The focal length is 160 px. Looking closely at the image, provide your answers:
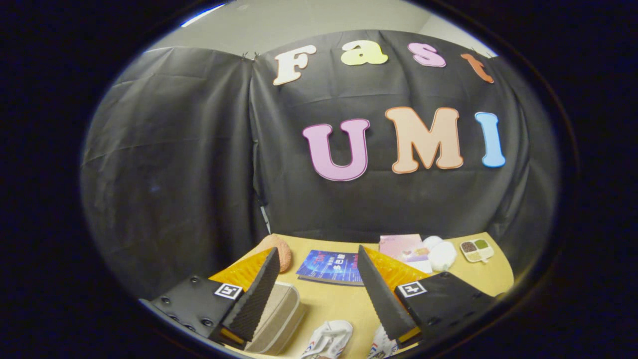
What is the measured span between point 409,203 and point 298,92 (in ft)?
2.808

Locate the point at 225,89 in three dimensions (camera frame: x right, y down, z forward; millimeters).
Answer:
(-563, -640, 656)

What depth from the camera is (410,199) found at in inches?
27.12

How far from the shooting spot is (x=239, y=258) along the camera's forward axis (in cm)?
73.7

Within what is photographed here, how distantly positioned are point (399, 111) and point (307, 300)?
90.7cm

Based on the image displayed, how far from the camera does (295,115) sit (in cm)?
77.3

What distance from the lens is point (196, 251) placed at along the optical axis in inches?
19.98

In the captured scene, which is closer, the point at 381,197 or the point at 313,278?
the point at 313,278

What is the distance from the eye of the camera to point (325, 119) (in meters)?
0.732

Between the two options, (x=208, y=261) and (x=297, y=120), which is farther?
(x=297, y=120)

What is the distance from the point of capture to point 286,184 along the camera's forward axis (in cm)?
89.2

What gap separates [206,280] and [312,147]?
0.783 meters

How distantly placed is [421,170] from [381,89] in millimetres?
465

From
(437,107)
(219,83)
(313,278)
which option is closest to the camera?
(313,278)

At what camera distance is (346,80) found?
2.078 feet

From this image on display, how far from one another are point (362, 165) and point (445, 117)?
1.647 ft

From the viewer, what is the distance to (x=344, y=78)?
634mm

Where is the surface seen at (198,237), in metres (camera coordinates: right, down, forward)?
(-0.555, 0.262, 0.540)

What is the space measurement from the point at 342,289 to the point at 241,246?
0.613m

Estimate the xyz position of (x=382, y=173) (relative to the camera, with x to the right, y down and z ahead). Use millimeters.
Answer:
(269, -66, 708)

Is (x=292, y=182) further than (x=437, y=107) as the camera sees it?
Yes

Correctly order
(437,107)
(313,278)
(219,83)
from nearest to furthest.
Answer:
(313,278) → (437,107) → (219,83)

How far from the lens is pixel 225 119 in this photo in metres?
0.697
